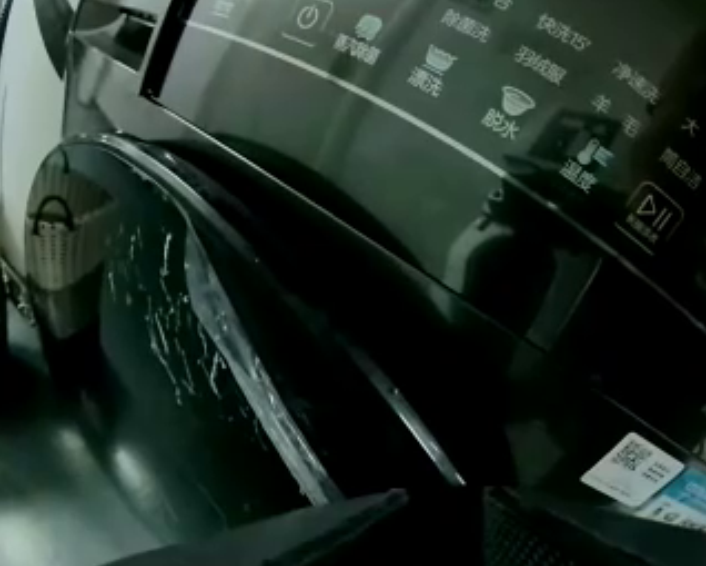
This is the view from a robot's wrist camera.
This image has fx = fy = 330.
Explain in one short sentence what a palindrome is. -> A palindrome is a word or phrase that reads the same forwards and backwards.
Tell me if the spot at [611, 500] is nearer to the camera than 8.6 in. Answer yes or no. -> Yes
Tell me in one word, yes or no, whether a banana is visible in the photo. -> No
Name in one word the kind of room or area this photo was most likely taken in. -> Laundry
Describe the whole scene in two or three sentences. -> A close, tilted view shows the dark, glossy front of an appliance with a curved door and a panel of white Chinese labels and icons. Pale streaks and reflections show on the door, and a white sticker with a QR code is at the lower right. Dark gripper fingers reach in from the bottom edge.
